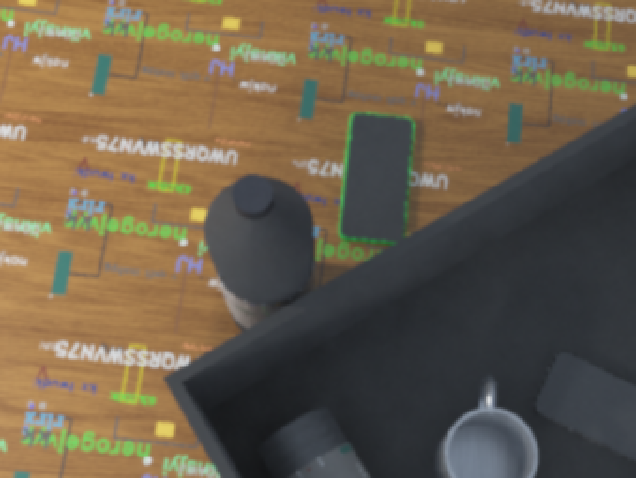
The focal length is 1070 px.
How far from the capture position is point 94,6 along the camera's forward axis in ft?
3.878

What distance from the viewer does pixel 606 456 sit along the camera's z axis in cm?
102.4

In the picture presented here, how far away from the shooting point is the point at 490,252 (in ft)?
3.575

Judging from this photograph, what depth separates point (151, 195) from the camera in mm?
1114

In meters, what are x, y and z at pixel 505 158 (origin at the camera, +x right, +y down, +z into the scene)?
(0.198, -0.085, 1.125)

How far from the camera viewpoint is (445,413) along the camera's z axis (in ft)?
3.409

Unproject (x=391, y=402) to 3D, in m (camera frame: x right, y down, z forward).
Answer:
(0.072, 0.160, 1.043)

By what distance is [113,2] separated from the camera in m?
1.183

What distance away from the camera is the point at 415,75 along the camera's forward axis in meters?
1.155

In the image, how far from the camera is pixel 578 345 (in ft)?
3.473

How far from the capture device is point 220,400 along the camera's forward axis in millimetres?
1032
